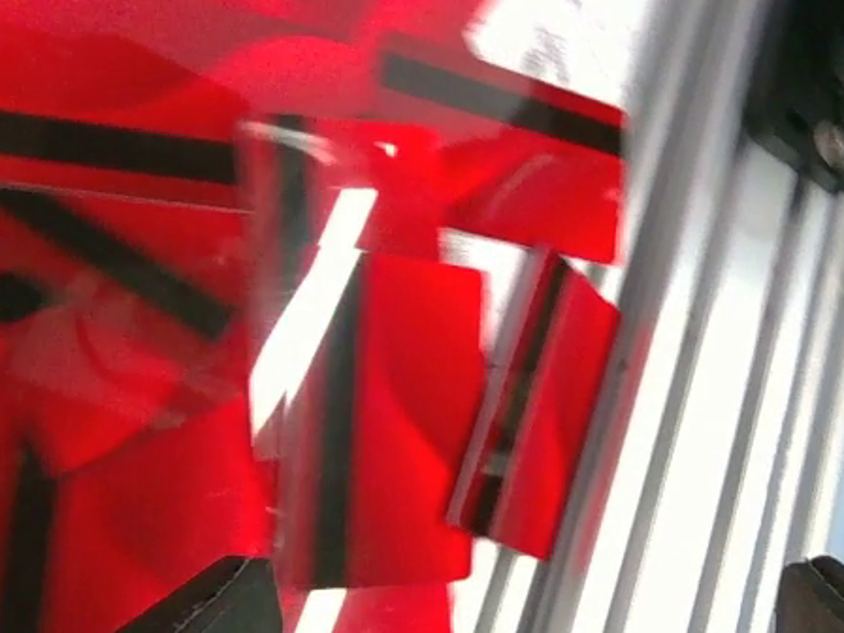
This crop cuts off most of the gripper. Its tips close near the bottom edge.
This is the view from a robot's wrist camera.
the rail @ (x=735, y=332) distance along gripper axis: 6.9 in.
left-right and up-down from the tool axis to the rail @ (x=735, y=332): 2.7 in to the right; 2.0 in down.
